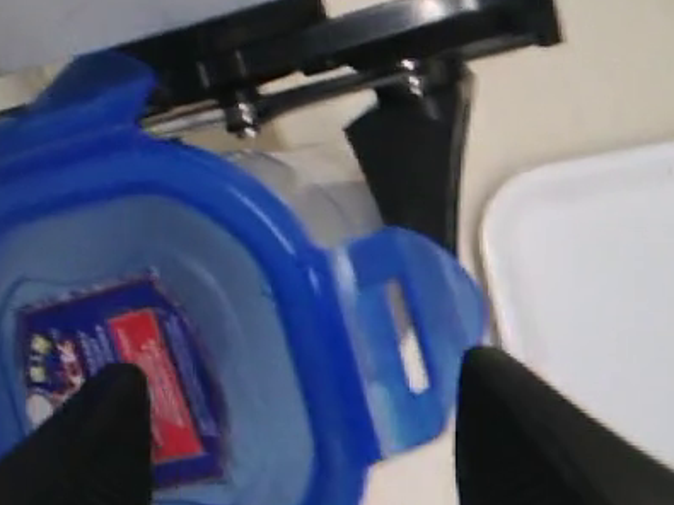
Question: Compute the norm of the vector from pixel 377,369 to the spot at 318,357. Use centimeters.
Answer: 1.0

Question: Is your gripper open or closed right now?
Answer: Your gripper looks open, with a wide gap between the two dark fingers at the bottom of the view.

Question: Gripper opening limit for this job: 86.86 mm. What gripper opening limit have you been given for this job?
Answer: The gripper opening limit is 86.86 mm.

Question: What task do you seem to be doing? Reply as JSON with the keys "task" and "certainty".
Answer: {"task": "reaching towards a container, perhaps to grasp it or something in it", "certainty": "low"}

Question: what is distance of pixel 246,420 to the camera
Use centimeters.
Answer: 14.1

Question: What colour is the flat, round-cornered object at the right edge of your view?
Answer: It is white.

